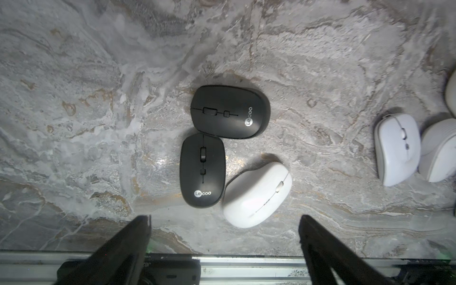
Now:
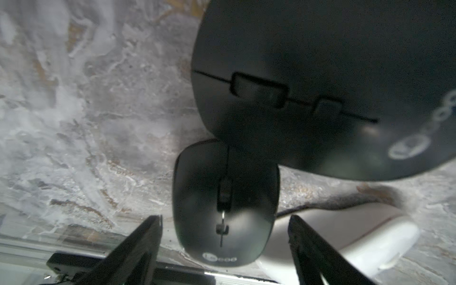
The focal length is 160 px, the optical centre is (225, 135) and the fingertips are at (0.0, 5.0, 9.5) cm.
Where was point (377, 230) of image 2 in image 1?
[268, 169]
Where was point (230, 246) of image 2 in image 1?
[207, 181]
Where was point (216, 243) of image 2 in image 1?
[200, 181]
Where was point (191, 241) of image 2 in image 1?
[188, 186]
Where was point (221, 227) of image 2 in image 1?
[202, 171]
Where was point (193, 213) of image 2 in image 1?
[190, 166]
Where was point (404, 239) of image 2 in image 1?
[280, 172]
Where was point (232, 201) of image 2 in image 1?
[206, 158]
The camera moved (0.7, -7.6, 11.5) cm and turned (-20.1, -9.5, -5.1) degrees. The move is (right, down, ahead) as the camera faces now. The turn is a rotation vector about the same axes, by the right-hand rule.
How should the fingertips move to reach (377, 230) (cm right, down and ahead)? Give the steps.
Match in image 1: (268, 169)
Lens distortion: small
Corrected for the turn = (268, 169) rotated by (20.1, 9.5, 5.1) degrees = (296, 118)
Parallax in y = 118 - 230 = -112 px
Pixels from centre = 118 - 135 = -17 px
Depth = (focal length × move down - pixels from centre × move ahead) / parallax = (160 × (-7.6) - (-17) × 11.5) / (-112) = (-1216 - (-195.5)) / (-112) = -1020.5 / (-112) = 9.1 cm
Right of the camera ≈ 8.7 cm
Down from the camera ≈ 5.1 cm
From the fingertips = (right, down, depth) - fingertips = (8.7, 5.1, 9.1) - (0.0, 5.0, 9.5) = (8.7, 0.1, -0.4) cm
If I closed now, would that point be between the fingertips? no
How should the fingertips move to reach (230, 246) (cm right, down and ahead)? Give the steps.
Match in image 1: (207, 181)
Lens distortion: small
Corrected for the turn = (207, 181) rotated by (20.1, 9.5, 5.1) degrees = (233, 123)
Parallax in y = 123 - 246 = -123 px
Pixels from centre = 123 - 135 = -12 px
Depth = (focal length × move down - pixels from centre × move ahead) / parallax = (160 × (-7.6) - (-12) × 11.5) / (-123) = (-1216 - (-138)) / (-123) = -1078 / (-123) = 8.8 cm
Right of the camera ≈ 0.3 cm
Down from the camera ≈ 5.7 cm
From the fingertips = (right, down, depth) - fingertips = (0.3, 5.7, 8.8) - (0.0, 5.0, 9.5) = (0.3, 0.7, -0.7) cm
If I closed now, would that point be between the fingertips? yes
